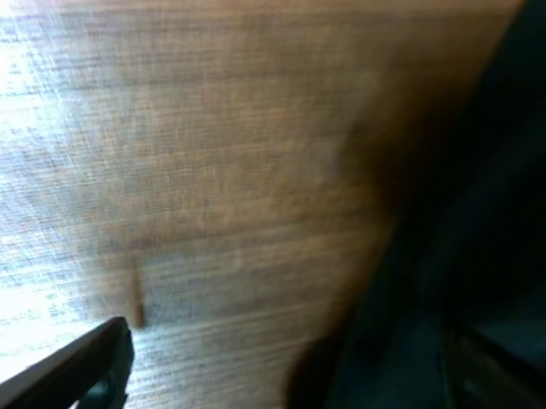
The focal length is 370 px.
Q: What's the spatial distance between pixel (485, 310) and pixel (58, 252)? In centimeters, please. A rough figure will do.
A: Somewhere around 14 cm.
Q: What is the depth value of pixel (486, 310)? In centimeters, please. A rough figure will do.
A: Depth: 13 cm.
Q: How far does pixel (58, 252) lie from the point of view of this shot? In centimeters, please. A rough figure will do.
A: Close to 10 cm.
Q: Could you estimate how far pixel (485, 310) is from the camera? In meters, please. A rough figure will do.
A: Roughly 0.13 m from the viewpoint.
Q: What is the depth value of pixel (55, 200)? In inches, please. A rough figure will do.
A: Around 4 in.
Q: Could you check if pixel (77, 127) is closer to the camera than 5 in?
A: Yes.
